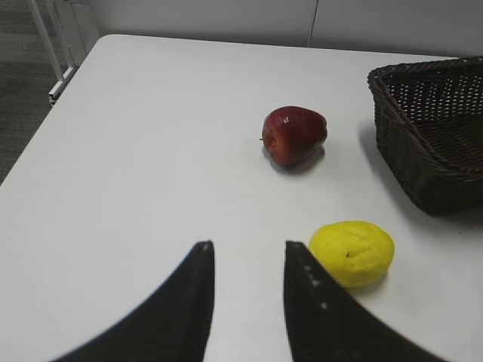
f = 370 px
Distance from the claw tips to the lemon at pixel (352, 253) is estimated at 23.5 cm.
